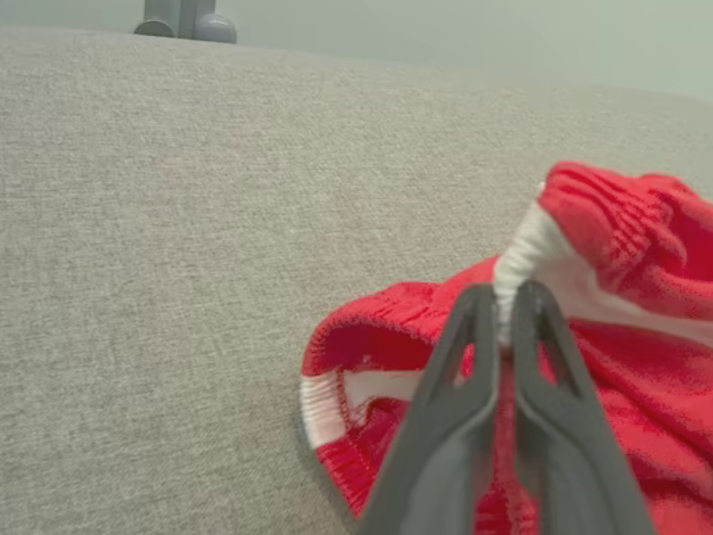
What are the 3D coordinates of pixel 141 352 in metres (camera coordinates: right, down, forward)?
(-0.061, 0.025, 0.204)

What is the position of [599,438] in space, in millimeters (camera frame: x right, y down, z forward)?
(27, 19, 70)

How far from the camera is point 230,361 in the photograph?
0.21m

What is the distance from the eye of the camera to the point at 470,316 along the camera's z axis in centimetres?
9.3

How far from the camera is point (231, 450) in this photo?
0.19m

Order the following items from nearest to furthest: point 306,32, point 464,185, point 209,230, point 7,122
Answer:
point 209,230, point 7,122, point 464,185, point 306,32

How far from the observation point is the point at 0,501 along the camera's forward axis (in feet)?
0.55

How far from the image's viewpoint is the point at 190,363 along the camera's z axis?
0.20 meters

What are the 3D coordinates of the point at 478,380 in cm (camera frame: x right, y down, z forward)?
(1.5, 1.4, 8.1)

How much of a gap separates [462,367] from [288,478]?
111 millimetres

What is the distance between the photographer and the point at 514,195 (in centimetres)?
32.4

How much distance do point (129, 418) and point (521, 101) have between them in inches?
13.51

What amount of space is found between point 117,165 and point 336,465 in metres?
0.15

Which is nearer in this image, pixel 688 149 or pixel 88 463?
pixel 88 463

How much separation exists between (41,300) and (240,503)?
0.288 feet

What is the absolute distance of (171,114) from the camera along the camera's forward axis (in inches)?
12.01

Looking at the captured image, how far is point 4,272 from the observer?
0.708 ft

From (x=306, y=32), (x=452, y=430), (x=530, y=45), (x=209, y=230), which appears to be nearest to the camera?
(x=452, y=430)

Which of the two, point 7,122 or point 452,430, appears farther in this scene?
point 7,122

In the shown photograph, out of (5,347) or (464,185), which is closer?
(5,347)

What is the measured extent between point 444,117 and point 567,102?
0.445 feet

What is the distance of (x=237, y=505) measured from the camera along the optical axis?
176 mm

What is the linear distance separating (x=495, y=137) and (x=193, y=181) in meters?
0.18
